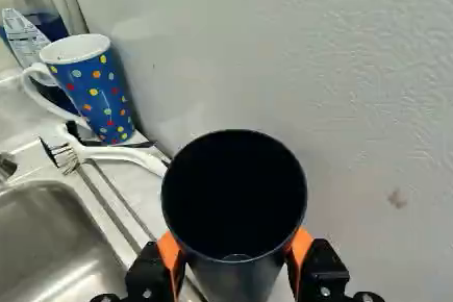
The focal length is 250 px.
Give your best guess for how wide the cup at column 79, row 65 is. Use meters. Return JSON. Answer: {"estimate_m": 0.128}
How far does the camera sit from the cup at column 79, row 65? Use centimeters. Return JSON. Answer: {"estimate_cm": 30.3}
